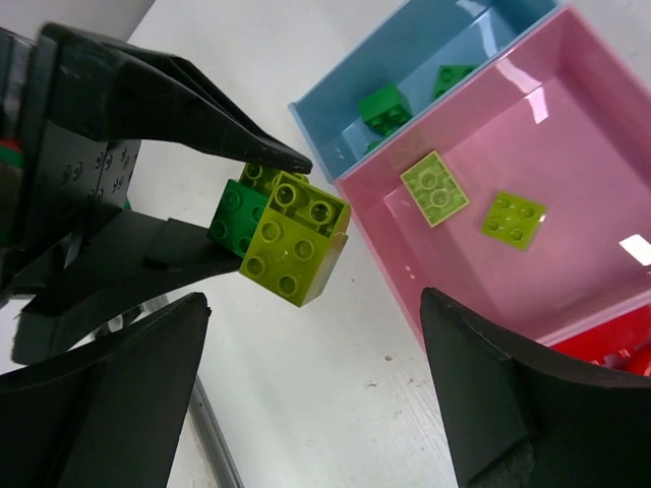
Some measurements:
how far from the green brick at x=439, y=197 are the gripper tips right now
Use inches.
about 6.7in

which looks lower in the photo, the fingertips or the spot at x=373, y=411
the spot at x=373, y=411

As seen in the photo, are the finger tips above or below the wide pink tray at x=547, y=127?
below

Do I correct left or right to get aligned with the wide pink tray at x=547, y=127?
right

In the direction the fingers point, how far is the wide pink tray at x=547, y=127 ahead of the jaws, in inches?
about 6.1in

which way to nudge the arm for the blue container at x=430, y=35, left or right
right

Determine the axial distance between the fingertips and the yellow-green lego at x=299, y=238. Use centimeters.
about 2.5cm

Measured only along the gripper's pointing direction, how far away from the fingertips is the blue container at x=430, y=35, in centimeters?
about 22.5cm

